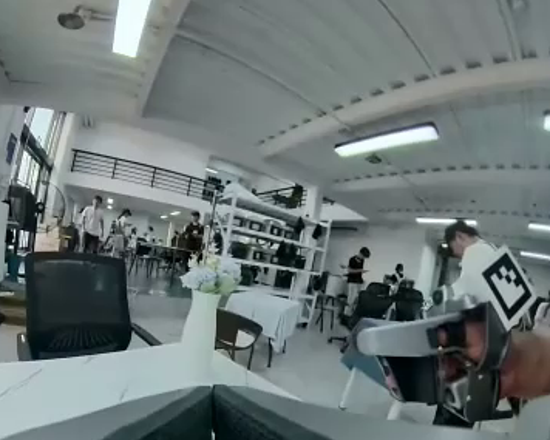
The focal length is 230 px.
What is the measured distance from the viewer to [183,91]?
2.650m

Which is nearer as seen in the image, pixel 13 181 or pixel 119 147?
pixel 13 181

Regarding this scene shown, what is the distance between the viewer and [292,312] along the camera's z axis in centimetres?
246.9

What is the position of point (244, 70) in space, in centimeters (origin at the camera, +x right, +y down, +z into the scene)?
(-23.8, -157.5, 234.3)

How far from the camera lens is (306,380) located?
2028 millimetres

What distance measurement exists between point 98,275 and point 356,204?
18.788ft

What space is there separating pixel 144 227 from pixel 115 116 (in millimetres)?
2530

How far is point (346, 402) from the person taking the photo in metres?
1.695

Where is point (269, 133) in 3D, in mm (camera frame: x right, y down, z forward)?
(-50, -1309, 3607)

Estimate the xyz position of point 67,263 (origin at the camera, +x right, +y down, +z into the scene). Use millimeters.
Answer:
(-889, 146, 742)

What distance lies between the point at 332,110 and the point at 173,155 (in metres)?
3.540

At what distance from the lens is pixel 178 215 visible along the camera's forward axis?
4.716 metres

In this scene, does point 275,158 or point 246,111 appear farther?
point 275,158

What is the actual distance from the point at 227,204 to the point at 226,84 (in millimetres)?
1636

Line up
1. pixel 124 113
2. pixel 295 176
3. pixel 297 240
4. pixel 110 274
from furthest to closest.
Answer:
pixel 295 176 > pixel 297 240 > pixel 124 113 > pixel 110 274

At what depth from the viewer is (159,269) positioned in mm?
4265

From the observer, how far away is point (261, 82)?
2520 mm

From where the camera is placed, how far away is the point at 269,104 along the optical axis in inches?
114.61

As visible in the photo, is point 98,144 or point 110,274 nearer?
point 110,274

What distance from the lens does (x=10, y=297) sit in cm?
145.5

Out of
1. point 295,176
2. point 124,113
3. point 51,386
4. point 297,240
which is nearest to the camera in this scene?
point 51,386

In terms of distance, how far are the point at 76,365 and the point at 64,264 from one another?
594 millimetres

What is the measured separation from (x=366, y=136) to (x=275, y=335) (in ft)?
7.654
